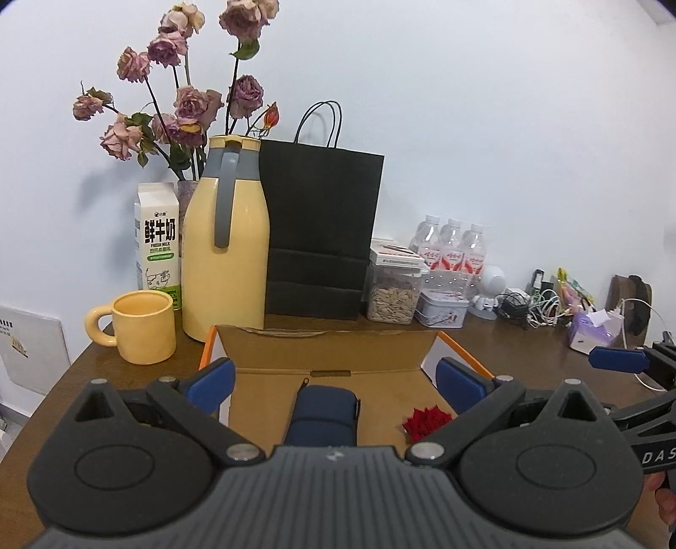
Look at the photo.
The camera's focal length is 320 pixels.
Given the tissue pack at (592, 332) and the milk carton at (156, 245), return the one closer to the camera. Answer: The milk carton.
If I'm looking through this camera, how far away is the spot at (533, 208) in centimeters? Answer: Approx. 75.0 centimetres.
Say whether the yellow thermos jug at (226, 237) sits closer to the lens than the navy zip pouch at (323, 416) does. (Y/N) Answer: N.
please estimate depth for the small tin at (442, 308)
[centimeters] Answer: Approx. 64.1 centimetres.
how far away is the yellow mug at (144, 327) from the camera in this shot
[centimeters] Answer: Approx. 35.7 centimetres.
